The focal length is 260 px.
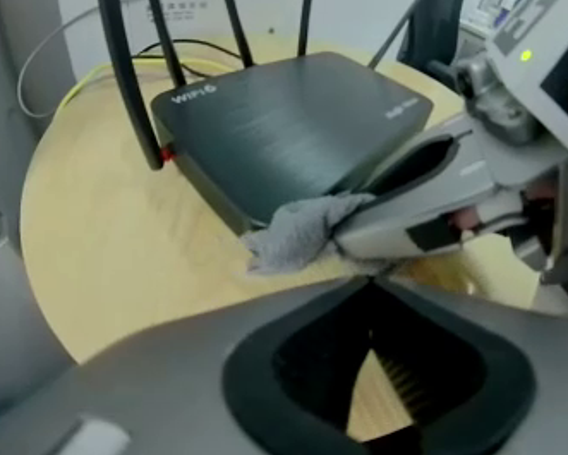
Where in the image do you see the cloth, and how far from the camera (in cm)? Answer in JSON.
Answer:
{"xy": [292, 230], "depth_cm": 14.4}

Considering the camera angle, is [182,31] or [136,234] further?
[182,31]

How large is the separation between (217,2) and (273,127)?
0.37 metres

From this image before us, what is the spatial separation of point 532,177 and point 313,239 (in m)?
0.12

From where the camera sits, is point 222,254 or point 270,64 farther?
point 270,64

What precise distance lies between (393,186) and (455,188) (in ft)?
0.20

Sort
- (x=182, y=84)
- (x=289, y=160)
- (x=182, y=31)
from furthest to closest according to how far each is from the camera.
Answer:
(x=182, y=31) > (x=182, y=84) > (x=289, y=160)

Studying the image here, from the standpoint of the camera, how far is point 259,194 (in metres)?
0.15

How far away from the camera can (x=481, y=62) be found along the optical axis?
8.0 centimetres

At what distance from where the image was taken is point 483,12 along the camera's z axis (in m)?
0.77

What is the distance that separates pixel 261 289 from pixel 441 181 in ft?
0.39

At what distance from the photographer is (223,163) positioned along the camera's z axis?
16.2 cm

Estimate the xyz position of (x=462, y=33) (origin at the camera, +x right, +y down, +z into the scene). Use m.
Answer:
(0.790, -0.887, 0.775)

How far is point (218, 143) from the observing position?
6.81 inches

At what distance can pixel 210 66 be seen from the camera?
12.11 inches

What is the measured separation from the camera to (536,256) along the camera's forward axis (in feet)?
0.30

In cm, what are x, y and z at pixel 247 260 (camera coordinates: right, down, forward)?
(-2.3, 2.1, 17.6)

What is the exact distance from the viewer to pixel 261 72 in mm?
234
